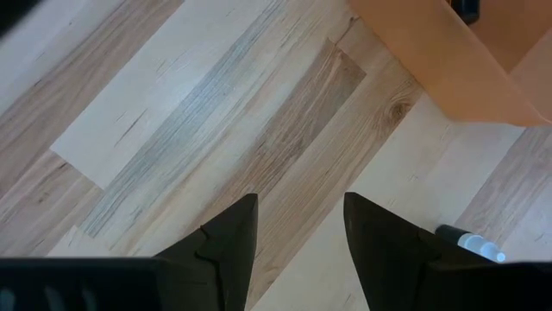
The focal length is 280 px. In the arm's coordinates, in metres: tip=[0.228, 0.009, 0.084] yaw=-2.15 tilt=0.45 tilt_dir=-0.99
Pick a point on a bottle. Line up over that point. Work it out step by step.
Bottle: pixel (470, 241)
Going straight down, the gripper lands at: (268, 193)
Error right in the image ≈ 0.133 m
Error up in the image ≈ -0.034 m
Image right, in the arm's axes = (cos(yaw), sin(yaw)) = (cos(-2.15), sin(-2.15)) = (-0.547, -0.837)
Image up, in the arm's axes = (-sin(yaw), cos(yaw)) = (0.837, -0.547)
Move = error right × image right + error up × image up = 0.133 × (-0.547, -0.837) + (-0.034) × (0.837, -0.547) = (-0.101, -0.093) m
New position = tip + move = (0.228, 0.009) + (-0.101, -0.093) = (0.127, -0.084) m
Length of the move = √((-0.101)² + (-0.093)²) = 0.137 m
Lined up before the move (within 0.02 m)? 0.137 ≥ 0.02, so no
